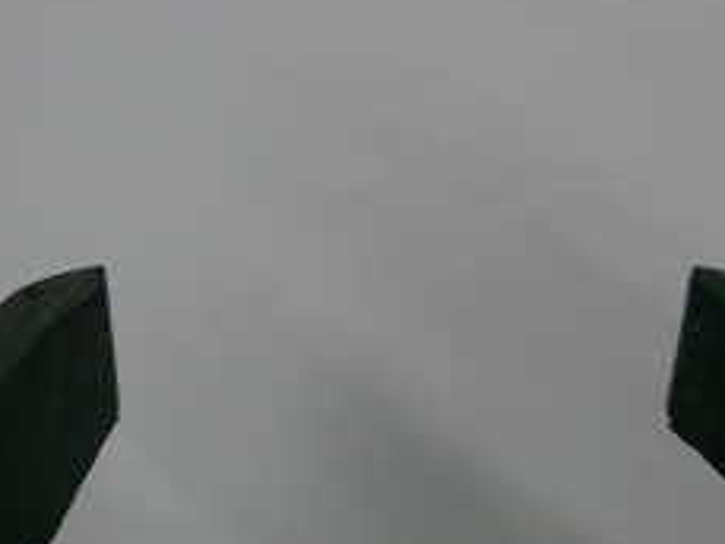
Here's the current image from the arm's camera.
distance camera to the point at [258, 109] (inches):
7.8
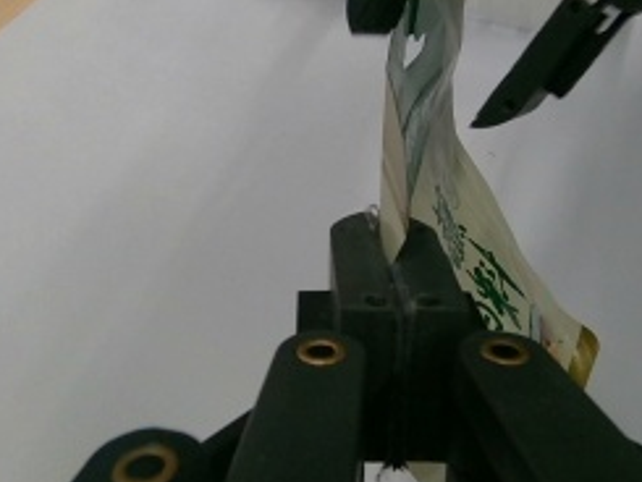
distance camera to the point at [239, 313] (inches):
10.2
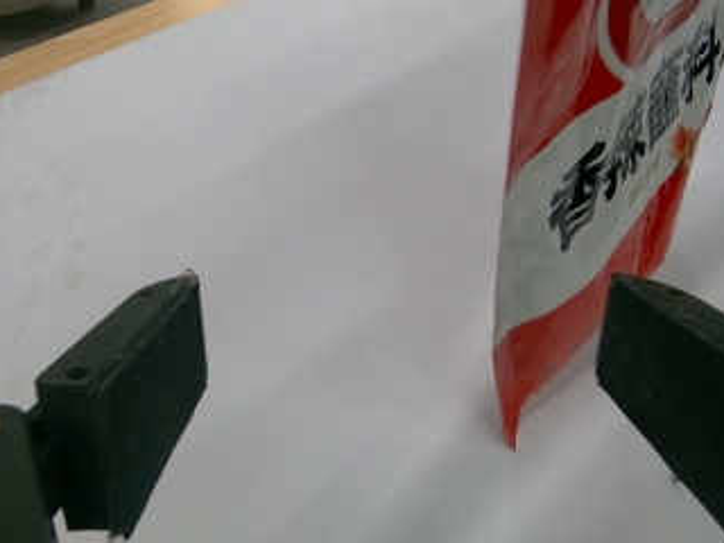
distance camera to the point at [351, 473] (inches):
7.2
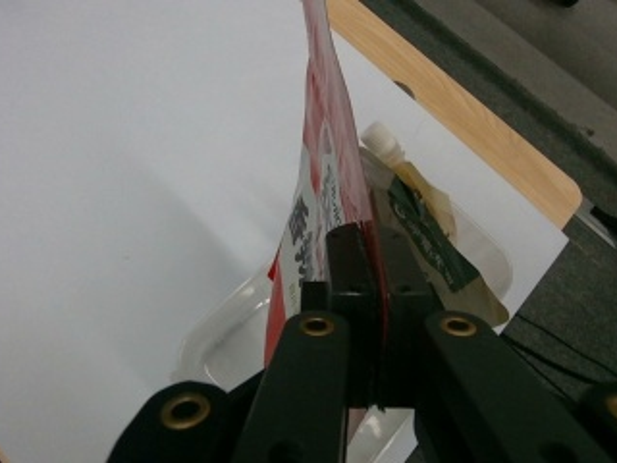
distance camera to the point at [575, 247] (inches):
46.3
